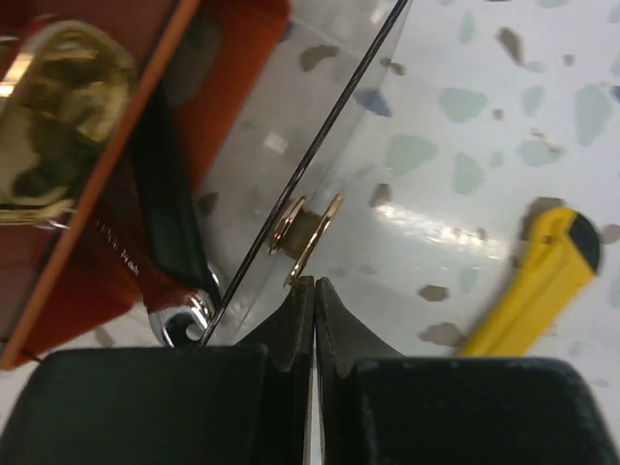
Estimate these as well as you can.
Input: Estimate how far from the lens the yellow utility knife at <533, 292> is.
Output: Around 16.5 centimeters.
Input: If you stretched a string from the yellow utility knife at <533, 292> straight to point <187, 160>, how long would it be?
Output: The distance is about 16.8 centimeters.
Input: Measure the straight-line distance from point <568, 161> to point <413, 236>.
Output: Around 7.8 centimeters, point to point.
Input: Length of the straight line joining point <393, 256> and point <158, 128>?
Output: 11.6 centimeters
Input: How far is point <369, 91> away from point <605, 232>?
Output: Best guess: 12.6 centimeters.
Input: Would you say point <605, 232> sits under 22 centimeters away from the camera?
Output: Yes.
Input: how far away is point <158, 128> from the camera in this shot
Output: About 15.2 centimeters.
